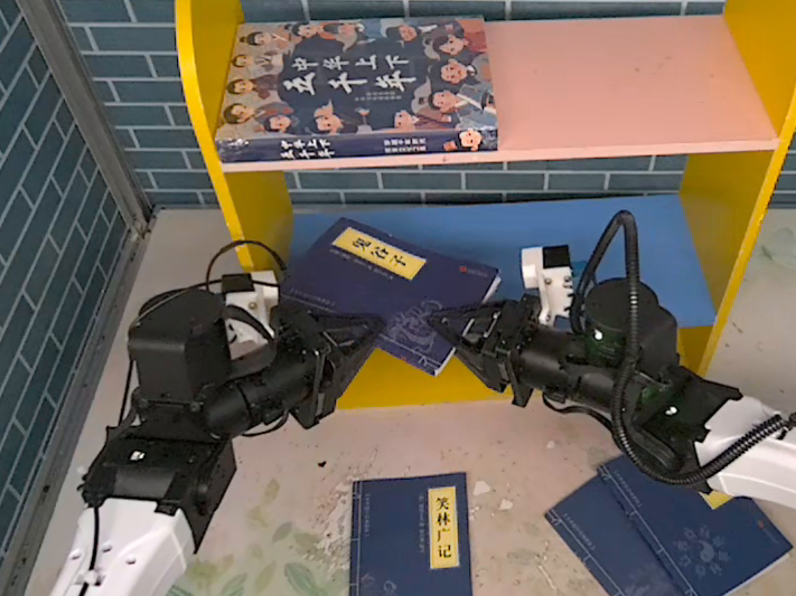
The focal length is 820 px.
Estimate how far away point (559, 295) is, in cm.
76.4
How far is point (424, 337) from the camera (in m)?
0.757
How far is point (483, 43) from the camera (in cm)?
78.6
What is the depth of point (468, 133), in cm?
70.0
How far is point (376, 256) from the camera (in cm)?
82.4
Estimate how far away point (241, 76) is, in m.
0.743
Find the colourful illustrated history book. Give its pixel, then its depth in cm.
(297, 91), 73.2 cm
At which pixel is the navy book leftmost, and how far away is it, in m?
(411, 586), 0.868 m
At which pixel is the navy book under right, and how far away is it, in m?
(596, 519), 0.921 m
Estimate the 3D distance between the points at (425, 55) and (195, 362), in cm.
35.8
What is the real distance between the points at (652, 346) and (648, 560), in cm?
37.3
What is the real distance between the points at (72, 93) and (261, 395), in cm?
67.1
